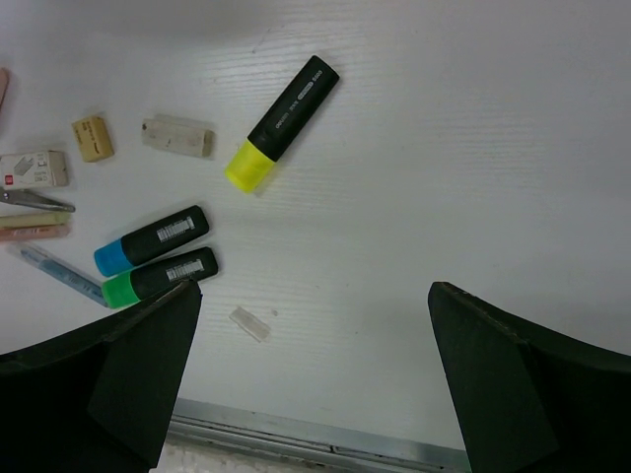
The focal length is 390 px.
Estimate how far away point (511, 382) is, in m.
0.086
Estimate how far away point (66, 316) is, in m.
0.362
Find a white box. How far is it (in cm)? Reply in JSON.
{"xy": [32, 169], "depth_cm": 32.3}
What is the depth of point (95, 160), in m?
0.315
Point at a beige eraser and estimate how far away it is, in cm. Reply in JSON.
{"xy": [91, 133], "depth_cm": 30.7}
